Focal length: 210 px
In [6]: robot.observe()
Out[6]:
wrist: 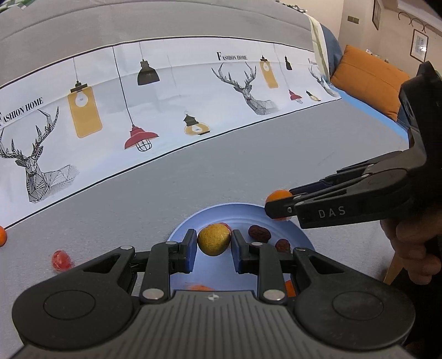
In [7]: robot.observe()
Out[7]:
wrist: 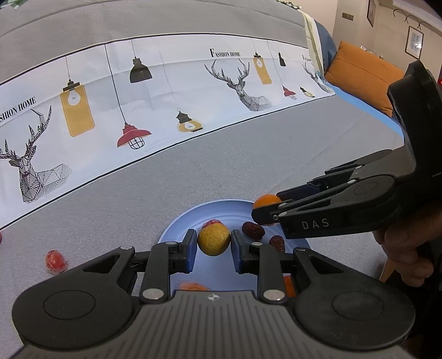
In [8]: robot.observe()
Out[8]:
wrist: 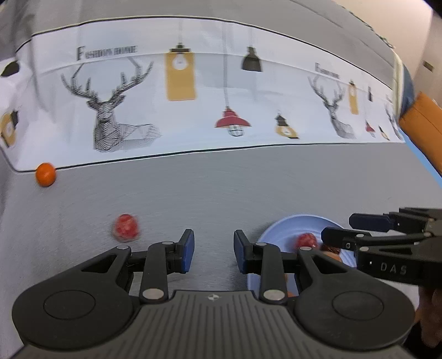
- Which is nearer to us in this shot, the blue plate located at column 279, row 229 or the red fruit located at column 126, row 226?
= red fruit
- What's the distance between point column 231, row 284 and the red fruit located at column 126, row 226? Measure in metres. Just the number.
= 0.134
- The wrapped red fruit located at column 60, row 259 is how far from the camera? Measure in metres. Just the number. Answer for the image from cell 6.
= 0.198
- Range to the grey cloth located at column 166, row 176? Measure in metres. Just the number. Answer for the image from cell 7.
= 0.352
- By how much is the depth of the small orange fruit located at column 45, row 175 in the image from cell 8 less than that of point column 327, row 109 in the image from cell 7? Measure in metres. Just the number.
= 0.483
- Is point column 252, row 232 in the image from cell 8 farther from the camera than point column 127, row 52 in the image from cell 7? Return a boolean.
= false
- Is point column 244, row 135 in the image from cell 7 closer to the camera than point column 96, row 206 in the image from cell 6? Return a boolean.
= false
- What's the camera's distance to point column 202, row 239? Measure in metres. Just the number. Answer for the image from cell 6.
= 0.138
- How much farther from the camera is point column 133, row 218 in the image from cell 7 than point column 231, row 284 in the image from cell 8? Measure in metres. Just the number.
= 0.073
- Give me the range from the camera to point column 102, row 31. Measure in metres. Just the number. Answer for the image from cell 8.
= 0.276
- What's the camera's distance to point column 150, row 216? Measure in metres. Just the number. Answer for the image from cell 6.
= 0.297
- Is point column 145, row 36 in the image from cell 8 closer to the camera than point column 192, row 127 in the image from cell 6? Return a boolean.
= true
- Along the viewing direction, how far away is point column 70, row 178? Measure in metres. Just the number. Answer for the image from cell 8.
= 0.261
